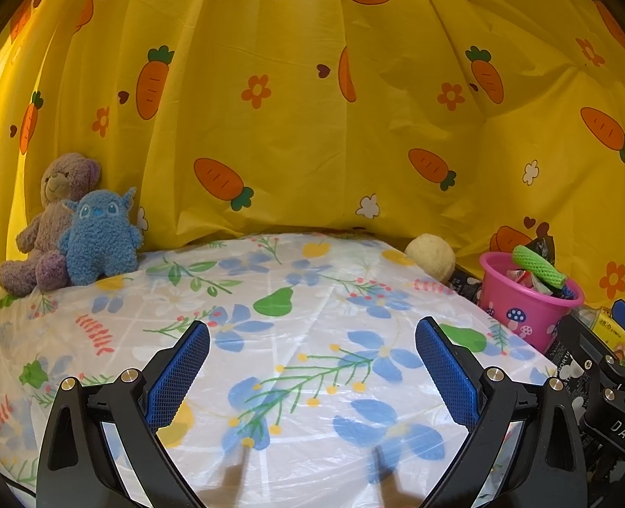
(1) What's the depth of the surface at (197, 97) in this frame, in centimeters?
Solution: 44.5
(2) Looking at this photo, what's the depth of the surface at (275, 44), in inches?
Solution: 16.0
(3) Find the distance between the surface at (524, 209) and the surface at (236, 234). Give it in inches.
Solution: 29.3
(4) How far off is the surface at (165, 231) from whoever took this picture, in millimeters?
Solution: 481
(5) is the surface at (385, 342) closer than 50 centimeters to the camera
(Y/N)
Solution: Y
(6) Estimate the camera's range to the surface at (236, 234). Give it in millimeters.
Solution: 607
